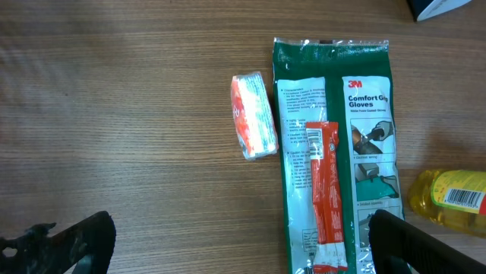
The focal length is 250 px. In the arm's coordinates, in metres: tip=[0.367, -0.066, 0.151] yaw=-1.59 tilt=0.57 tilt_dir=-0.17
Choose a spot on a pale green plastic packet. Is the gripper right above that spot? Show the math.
Pale green plastic packet: at (332, 84)
Going straight down, the gripper lands at: (226, 186)
Gap right in the image ≈ 0.111 m
Gap up in the image ≈ 0.109 m
Image right, in the arm's axes = (cos(yaw), sin(yaw)) = (cos(-1.59), sin(-1.59)) = (-0.019, -1.000)
Image up, in the arm's axes = (-sin(yaw), cos(yaw)) = (1.000, -0.019)
Move = gap right × image right + gap up × image up = 0.111 × (-0.019, -1.000) + 0.109 × (1.000, -0.019) = (0.107, -0.113) m
Goal = tip + move = (0.367, -0.066) + (0.107, -0.113) = (0.474, -0.179) m
Length of the move = √(0.107² + (-0.113)²) = 0.156 m
Lined up (within 0.02 m)? 0.156 ≥ 0.02, so no
